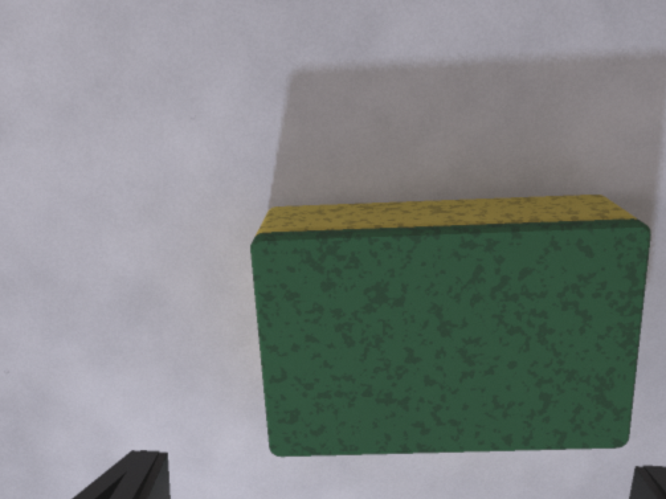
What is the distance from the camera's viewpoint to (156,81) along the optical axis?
20.2 cm

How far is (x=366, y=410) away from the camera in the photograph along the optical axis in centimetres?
19.3

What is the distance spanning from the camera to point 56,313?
22.6 cm

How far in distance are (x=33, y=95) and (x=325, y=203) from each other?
0.092 metres

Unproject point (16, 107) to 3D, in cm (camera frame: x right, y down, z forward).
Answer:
(-9.5, -4.2, 20.6)

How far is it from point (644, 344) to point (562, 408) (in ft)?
0.167

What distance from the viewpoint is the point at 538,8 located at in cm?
19.1

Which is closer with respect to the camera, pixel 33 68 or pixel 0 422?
pixel 33 68

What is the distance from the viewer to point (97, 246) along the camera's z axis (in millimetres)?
218

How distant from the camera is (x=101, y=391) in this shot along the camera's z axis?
234 millimetres

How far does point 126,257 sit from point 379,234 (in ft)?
0.293

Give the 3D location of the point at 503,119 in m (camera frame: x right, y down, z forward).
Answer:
(0.051, -0.039, 0.201)

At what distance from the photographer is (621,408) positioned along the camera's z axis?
189 mm

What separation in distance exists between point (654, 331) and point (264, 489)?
146 mm

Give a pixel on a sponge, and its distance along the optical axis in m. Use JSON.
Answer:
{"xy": [449, 324], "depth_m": 0.183}

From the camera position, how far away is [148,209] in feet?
0.701

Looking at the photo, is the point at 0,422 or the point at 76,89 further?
the point at 0,422

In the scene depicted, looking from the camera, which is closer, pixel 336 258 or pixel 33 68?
pixel 336 258
